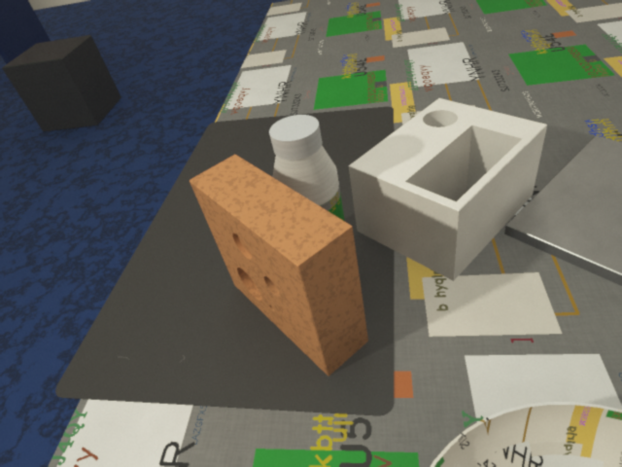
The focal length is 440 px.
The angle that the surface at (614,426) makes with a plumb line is 25 degrees.
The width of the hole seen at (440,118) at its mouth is 1.0 in.
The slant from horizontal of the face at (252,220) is 0 degrees.
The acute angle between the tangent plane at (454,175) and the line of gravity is 0 degrees.
